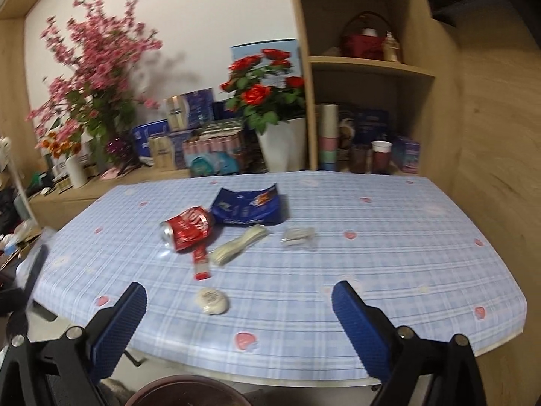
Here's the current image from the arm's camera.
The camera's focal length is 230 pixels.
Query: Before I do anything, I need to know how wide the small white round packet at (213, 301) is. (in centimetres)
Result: About 4.8cm.
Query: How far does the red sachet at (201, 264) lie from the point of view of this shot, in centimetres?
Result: It's 38.7cm away.
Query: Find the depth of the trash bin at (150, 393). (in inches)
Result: 12.8in from the camera.
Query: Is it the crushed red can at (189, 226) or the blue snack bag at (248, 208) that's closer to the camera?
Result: Should be the crushed red can.
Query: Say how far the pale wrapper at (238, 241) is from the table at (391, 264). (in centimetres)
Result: It's about 27.1cm.
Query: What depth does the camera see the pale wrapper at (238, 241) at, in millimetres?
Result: Maybe 413mm.
